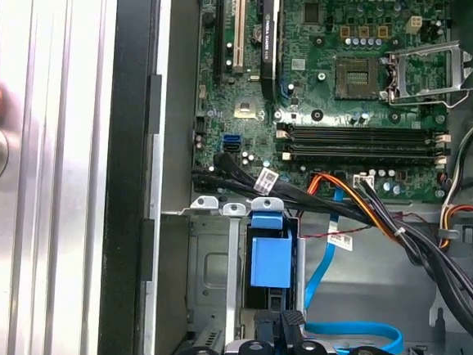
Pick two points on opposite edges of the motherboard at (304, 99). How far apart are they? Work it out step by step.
True span ≈ 23.1 cm
Opposite edges: (197, 99), (443, 101)
Span in pixels = √((443 − 197)² + (101 − 99)²) = 246 px
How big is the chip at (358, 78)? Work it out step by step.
True span ≈ 4.0 cm
Opposite edges: (335, 78), (377, 78)
Span in pixels = 377 − 335 = 42 px
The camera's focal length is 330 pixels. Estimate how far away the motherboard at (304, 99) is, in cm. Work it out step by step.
Depth = focal length × true span / span in pixels = 330 × 23.1 / 246 = 31.0 cm
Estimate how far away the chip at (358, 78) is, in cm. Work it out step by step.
Depth = focal length × true span / span in pixels = 330 × 4.0 / 42 = 31.4 cm
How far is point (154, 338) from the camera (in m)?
0.166
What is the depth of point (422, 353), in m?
0.310
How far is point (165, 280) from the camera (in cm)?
25.2
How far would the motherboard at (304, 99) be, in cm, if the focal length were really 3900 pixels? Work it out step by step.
Depth = focal length × true span / span in pixels = 3900 × 23.1 / 246 = 366.2 cm
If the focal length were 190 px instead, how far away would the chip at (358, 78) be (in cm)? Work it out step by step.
Depth = focal length × true span / span in pixels = 190 × 4.0 / 42 = 18.1 cm
